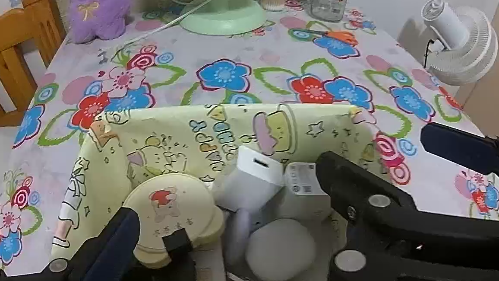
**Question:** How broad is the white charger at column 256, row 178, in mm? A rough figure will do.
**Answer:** Just about 38 mm.

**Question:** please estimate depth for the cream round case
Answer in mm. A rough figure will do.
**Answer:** Looks like 189 mm.

